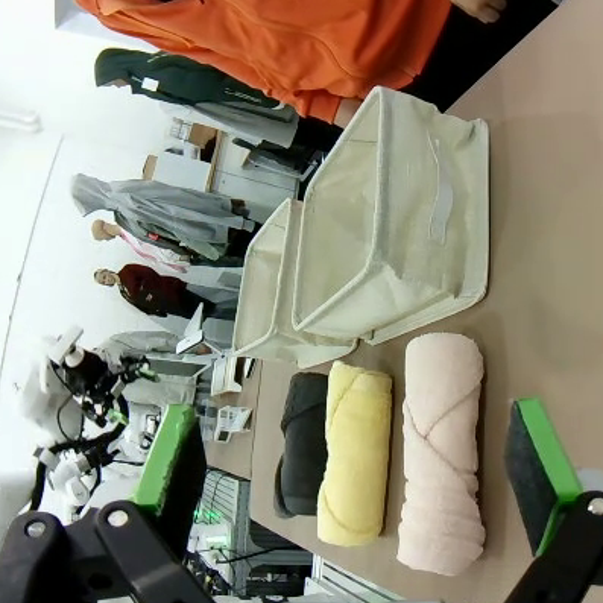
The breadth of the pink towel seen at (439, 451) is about 68 mm.
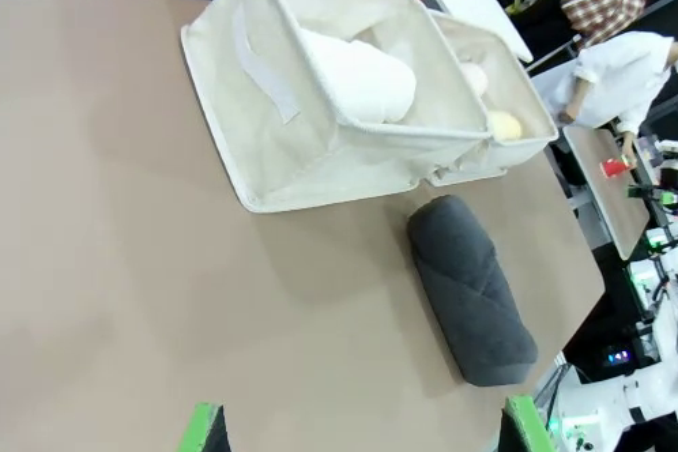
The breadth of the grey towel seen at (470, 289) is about 89 mm.
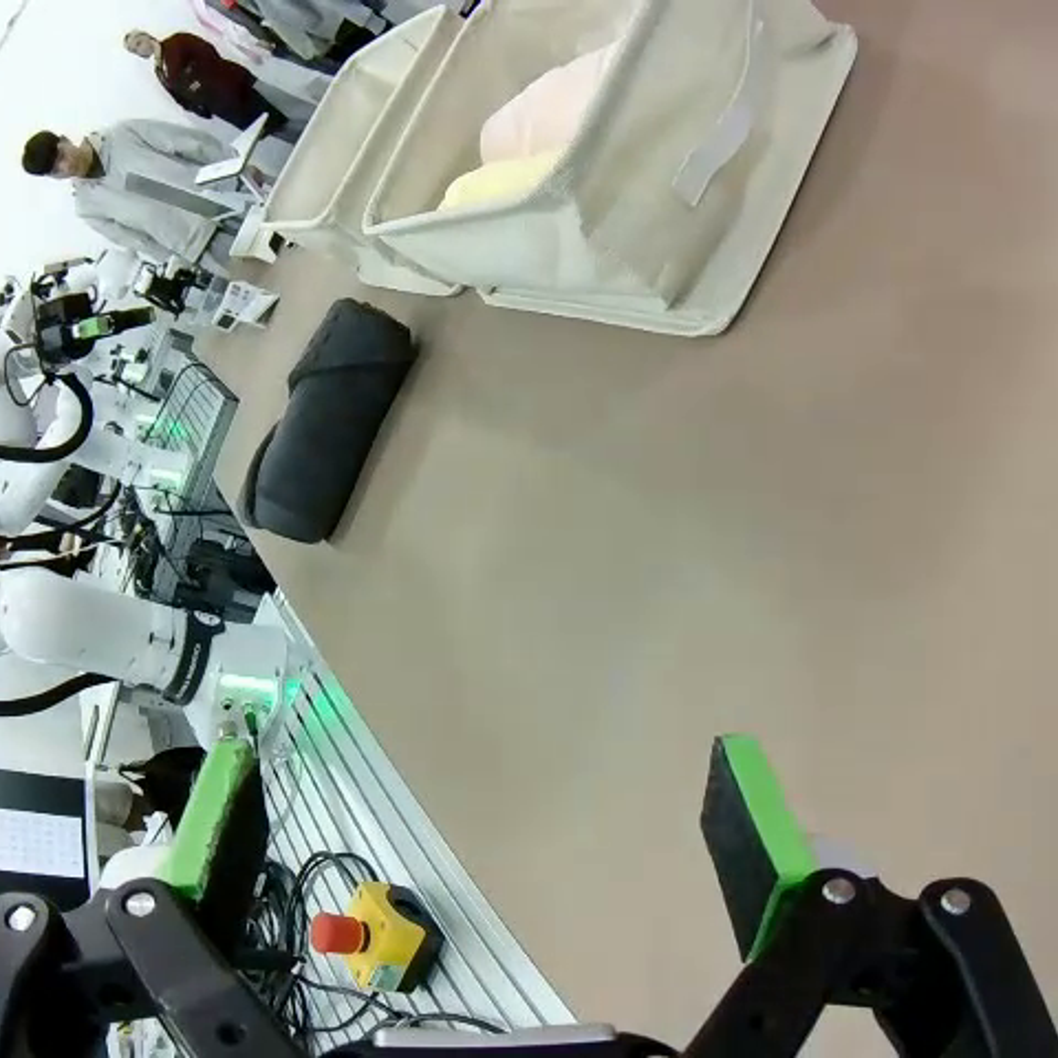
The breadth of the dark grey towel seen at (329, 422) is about 82 mm.
